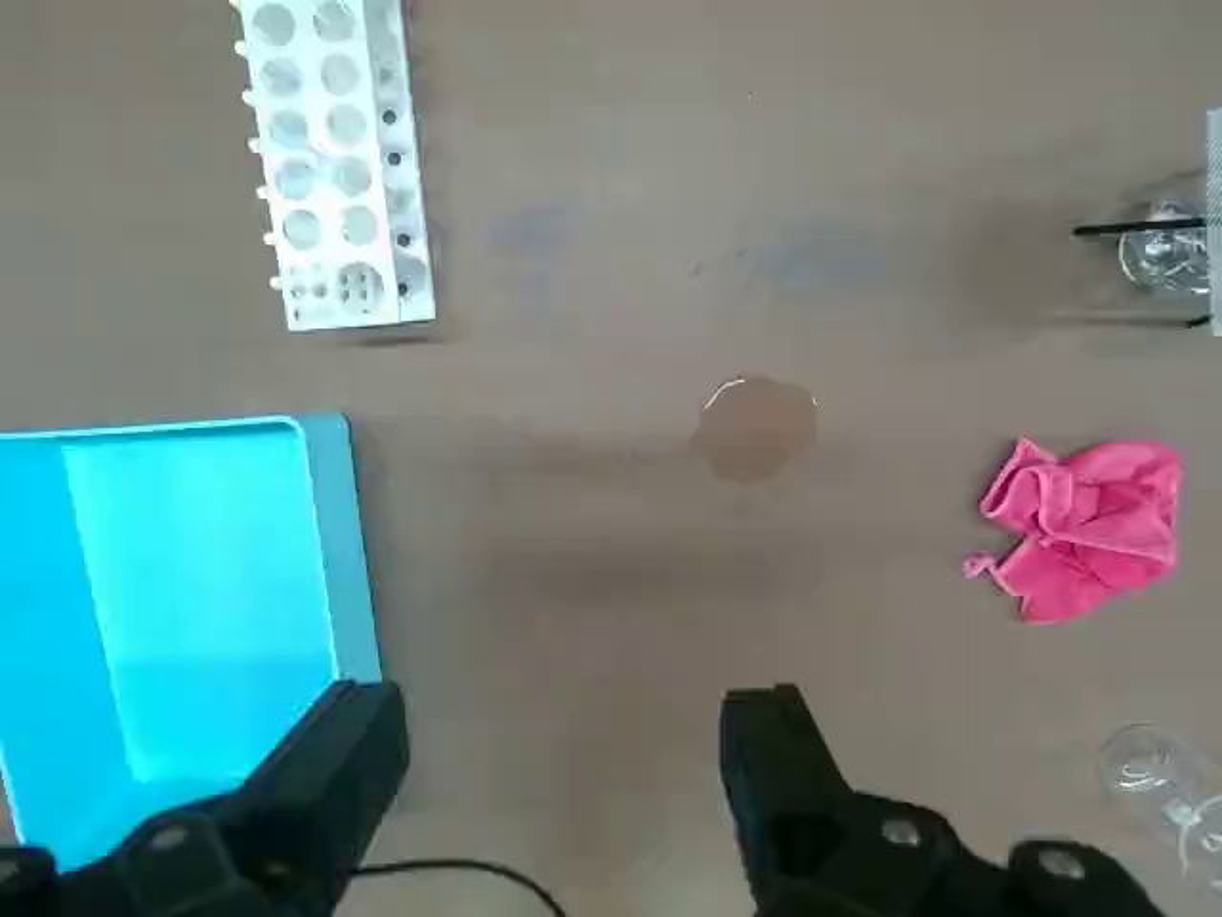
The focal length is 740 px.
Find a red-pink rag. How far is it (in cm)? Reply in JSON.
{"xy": [1093, 514], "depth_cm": 55.1}
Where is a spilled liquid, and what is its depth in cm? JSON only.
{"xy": [757, 421], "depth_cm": 56.2}
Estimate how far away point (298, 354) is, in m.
0.55
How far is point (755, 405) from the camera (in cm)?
55.9
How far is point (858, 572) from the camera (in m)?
0.58
